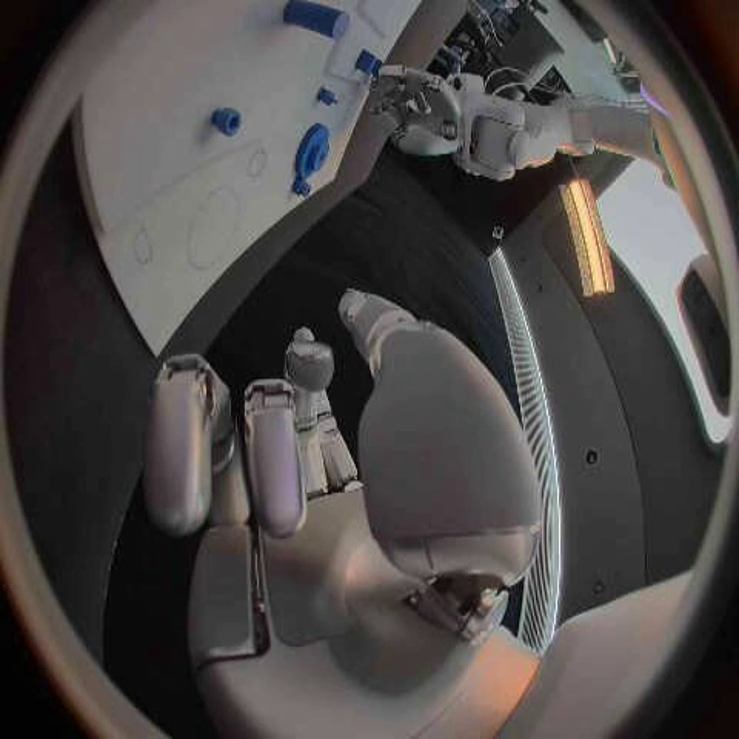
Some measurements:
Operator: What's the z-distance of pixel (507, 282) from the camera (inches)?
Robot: 98.3 in
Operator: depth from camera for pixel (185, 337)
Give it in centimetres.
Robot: 18.1 cm
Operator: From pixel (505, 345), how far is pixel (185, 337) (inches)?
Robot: 105.0 in
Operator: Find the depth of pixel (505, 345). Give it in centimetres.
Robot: 209.4 cm
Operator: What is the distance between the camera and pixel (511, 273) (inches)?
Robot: 96.1 in
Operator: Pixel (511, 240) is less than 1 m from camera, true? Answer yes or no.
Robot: no
